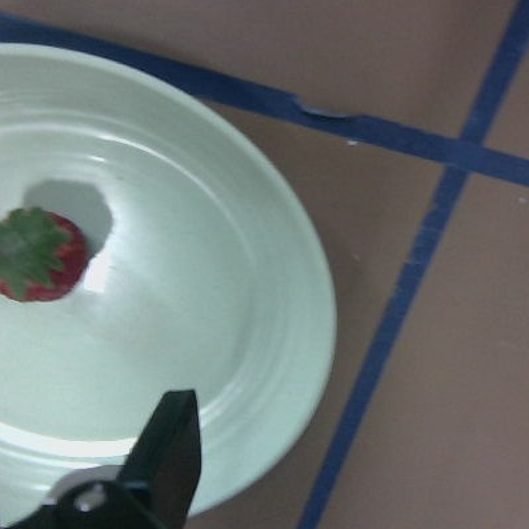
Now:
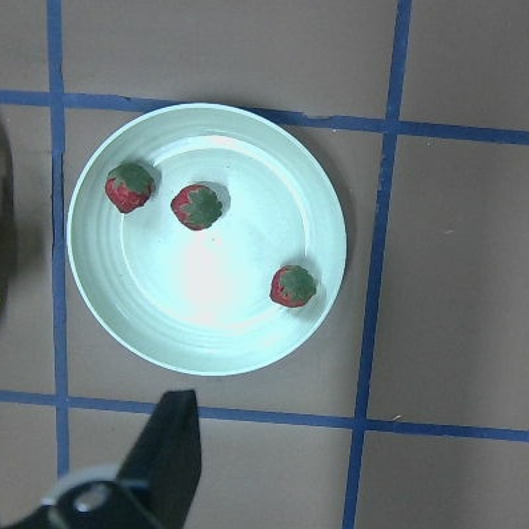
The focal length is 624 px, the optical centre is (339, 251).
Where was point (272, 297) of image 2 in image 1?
hidden
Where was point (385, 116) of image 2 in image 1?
[459, 135]
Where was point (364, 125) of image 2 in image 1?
[412, 145]
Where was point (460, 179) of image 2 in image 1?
out of view
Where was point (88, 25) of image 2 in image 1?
out of view
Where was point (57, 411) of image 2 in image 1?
out of view
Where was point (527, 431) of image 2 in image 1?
out of view
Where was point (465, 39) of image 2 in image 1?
out of view
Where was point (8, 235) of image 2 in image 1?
out of view
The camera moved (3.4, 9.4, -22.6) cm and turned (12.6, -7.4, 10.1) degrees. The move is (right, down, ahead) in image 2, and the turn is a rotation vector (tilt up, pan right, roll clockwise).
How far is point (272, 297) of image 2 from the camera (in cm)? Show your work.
Match in image 1: hidden, so can't triangulate
Estimated depth ≈ 45.1 cm
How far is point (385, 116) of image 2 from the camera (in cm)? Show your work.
Match in image 1: (459, 135)
Lens distortion: small
With the camera's turn undone = (459, 135) rotated by (-12.6, 7.4, -10.1) degrees = (531, 245)
Parallax in x = 531 - 385 = 146 px
Pixels from centre = 531 - 339 = 192 px
Depth = (focal length · move right - pixels from centre · move ahead) / parallax = (624 · 3.4 - 192 · (-22.6)) / 146 = (2121.6 - (-4339.2)) / 146 = 6460.8 / 146 = 44.3 cm
